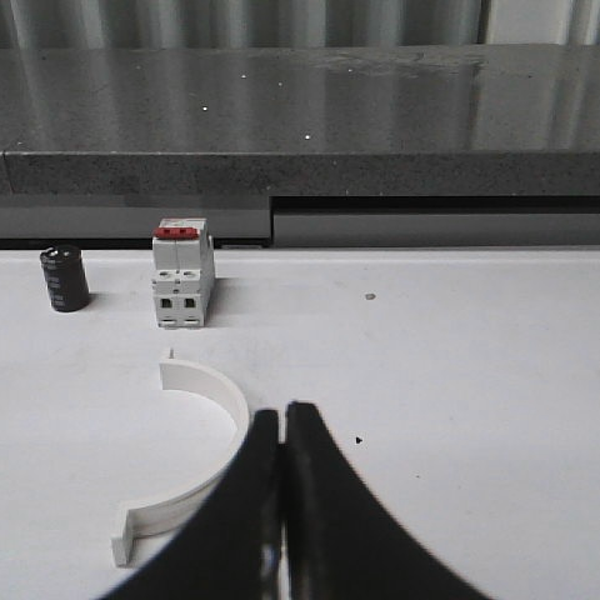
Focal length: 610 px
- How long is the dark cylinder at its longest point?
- 0.051m
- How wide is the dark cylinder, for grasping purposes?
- 0.027m
